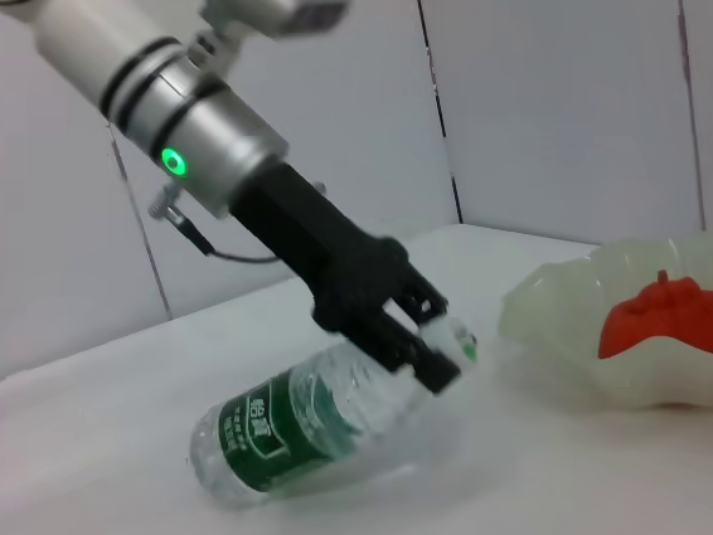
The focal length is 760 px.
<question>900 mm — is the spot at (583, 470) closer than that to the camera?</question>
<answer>Yes</answer>
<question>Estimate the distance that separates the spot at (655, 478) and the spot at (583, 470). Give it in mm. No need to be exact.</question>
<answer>37</answer>
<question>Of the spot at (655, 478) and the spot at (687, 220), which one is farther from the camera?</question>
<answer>spot at (687, 220)</answer>
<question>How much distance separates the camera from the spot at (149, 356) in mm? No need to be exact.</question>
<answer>772</answer>
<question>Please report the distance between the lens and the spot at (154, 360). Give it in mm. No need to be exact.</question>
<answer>756</answer>
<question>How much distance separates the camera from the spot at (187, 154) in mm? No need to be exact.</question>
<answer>389</answer>
